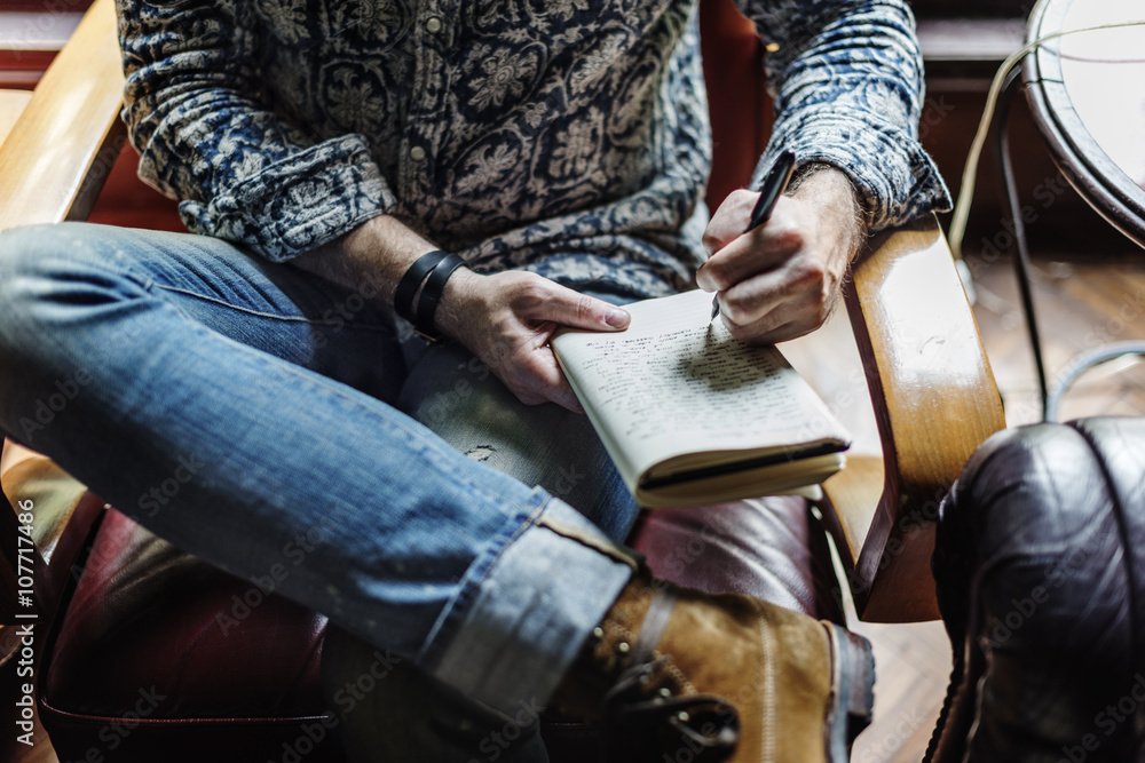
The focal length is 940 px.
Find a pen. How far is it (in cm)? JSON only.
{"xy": [766, 200], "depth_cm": 66.9}
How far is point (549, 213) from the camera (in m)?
0.90
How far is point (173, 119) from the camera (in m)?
0.81
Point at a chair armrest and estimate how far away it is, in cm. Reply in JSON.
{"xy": [913, 414], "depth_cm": 68.9}
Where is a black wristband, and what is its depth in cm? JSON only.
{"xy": [434, 295], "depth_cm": 80.3}
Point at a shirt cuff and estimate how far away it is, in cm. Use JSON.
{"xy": [298, 201], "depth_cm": 80.9}
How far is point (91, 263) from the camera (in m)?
0.69
